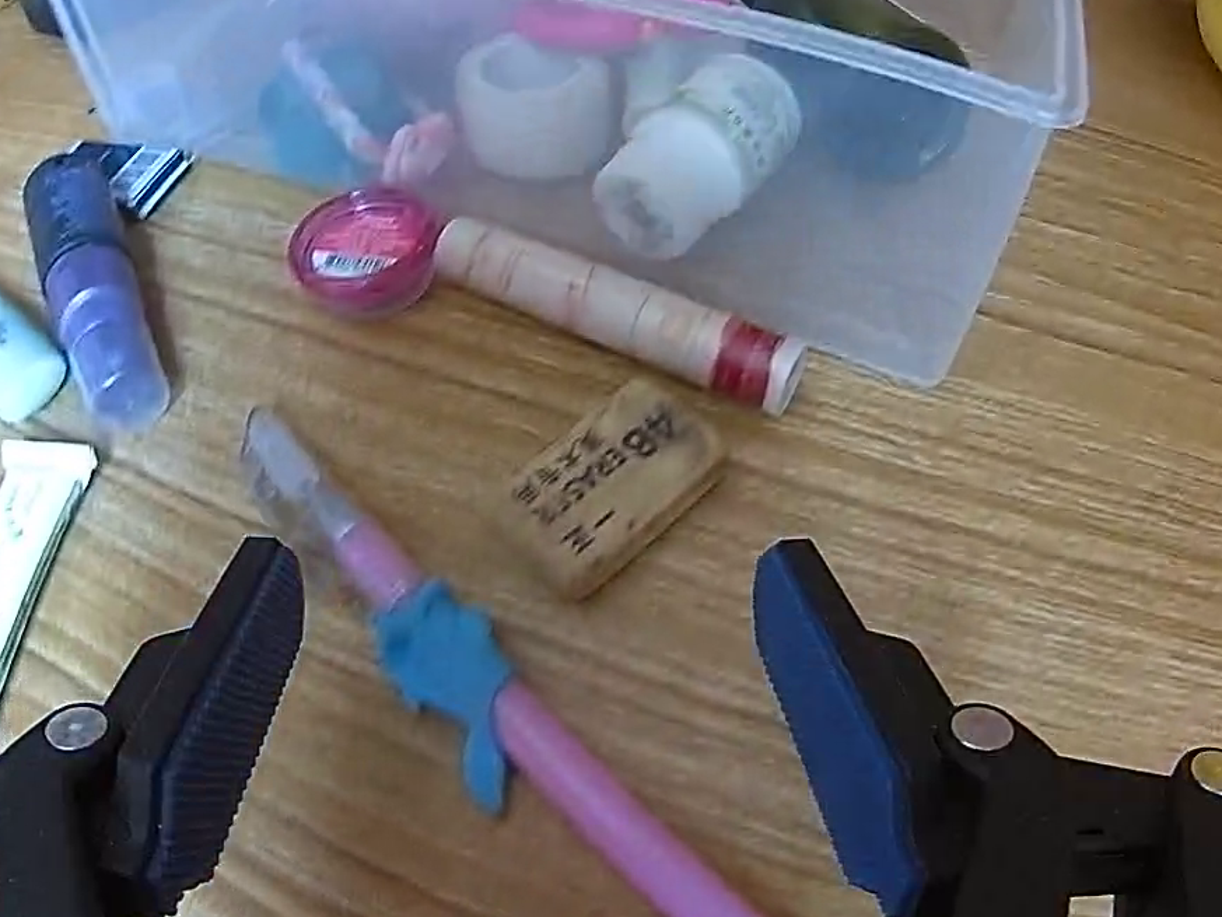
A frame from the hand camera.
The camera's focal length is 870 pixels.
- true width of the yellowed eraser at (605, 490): 2.4 centimeters
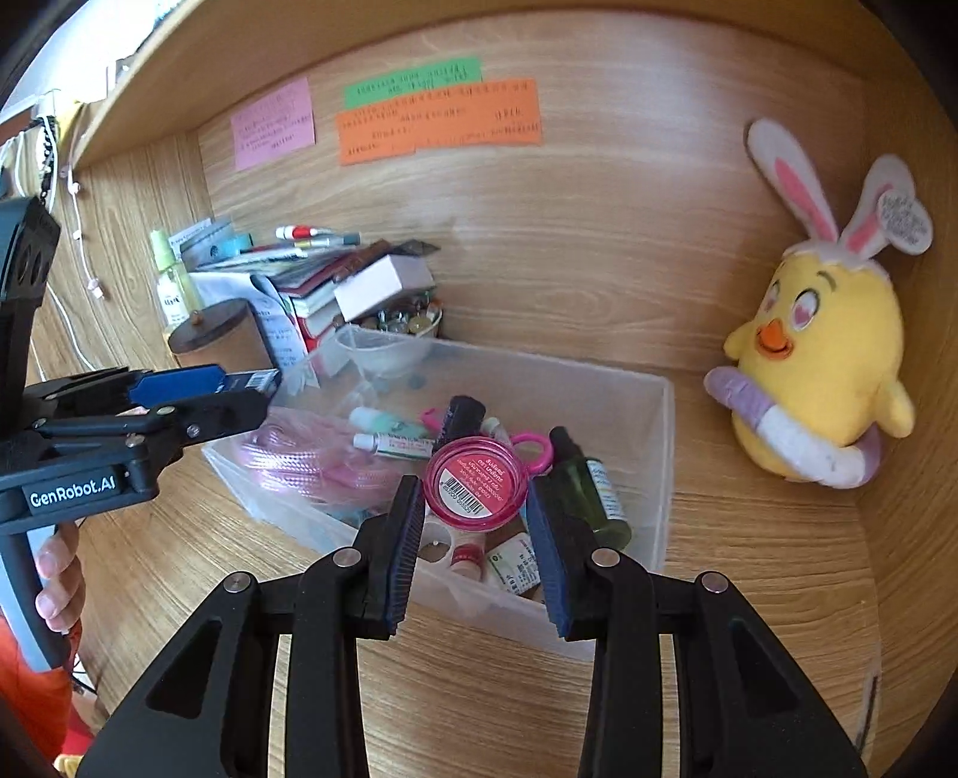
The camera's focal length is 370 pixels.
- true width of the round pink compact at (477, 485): 3.4 centimeters
